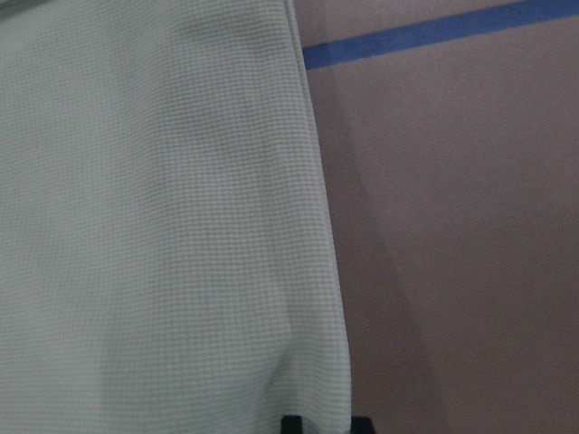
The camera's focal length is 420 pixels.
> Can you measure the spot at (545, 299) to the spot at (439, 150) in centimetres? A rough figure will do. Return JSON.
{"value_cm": 7}
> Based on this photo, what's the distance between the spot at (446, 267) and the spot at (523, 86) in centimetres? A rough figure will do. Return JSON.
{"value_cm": 8}
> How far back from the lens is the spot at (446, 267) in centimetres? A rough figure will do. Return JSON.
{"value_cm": 16}
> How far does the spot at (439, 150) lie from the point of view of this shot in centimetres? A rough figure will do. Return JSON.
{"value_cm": 17}
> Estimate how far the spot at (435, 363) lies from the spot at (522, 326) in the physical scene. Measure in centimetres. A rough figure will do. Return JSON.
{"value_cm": 4}
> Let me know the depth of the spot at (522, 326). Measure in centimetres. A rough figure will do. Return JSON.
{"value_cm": 16}
